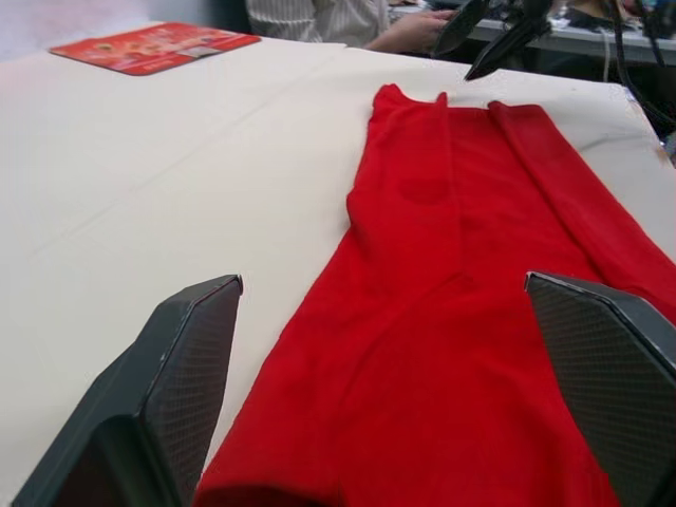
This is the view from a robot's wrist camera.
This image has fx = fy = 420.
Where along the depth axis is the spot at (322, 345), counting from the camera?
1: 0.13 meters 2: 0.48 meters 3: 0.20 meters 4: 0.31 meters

3

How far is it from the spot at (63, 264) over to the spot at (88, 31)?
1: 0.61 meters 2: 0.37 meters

1

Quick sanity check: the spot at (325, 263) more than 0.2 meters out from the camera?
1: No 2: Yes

2

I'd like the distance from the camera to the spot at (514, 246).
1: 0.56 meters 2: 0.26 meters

2

